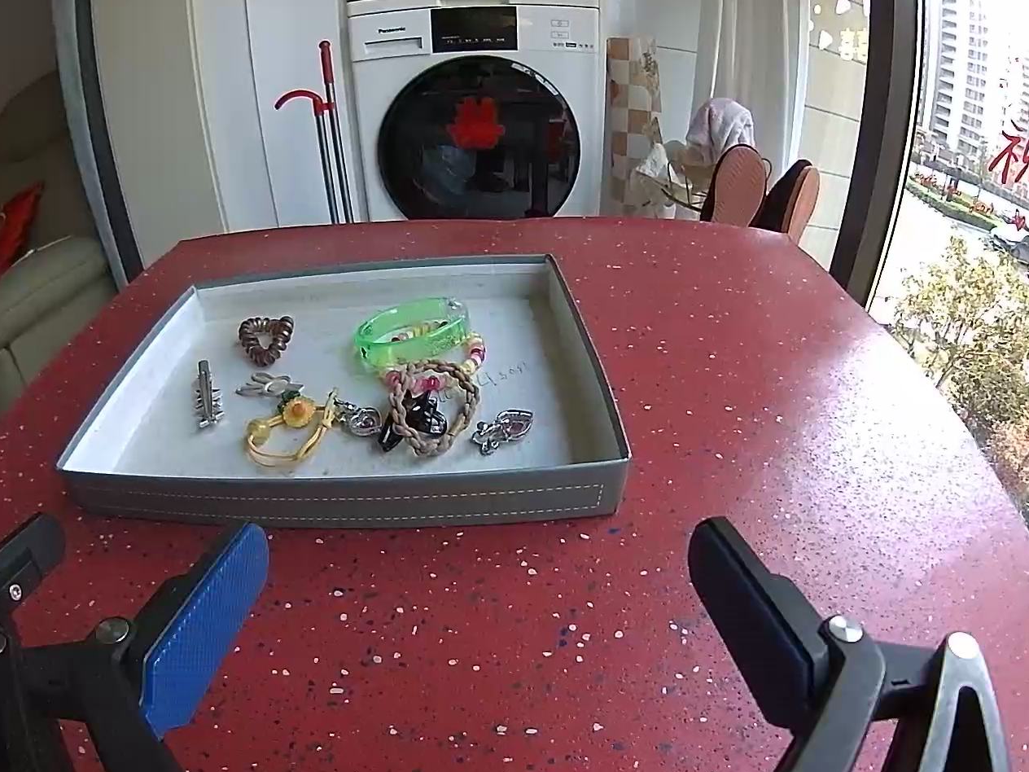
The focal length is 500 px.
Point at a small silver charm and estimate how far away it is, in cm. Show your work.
Position in the image: (503, 429)
Opposite edges: (474, 443), (533, 414)
Size in the image = sqrt((533 - 474)^2 + (443 - 414)^2) = 66 px
True size ≈ 3.5 cm
Distance = focal length * true size / size in the image = 500 * 3.5 / 66 = 26.5 cm
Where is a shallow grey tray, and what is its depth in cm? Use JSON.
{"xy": [344, 497], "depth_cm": 20.2}
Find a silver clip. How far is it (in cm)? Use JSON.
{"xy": [205, 392], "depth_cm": 28.4}
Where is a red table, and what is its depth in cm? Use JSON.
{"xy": [774, 411], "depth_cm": 26.8}
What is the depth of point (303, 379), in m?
0.303
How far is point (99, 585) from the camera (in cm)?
18.3
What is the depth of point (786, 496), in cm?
21.7
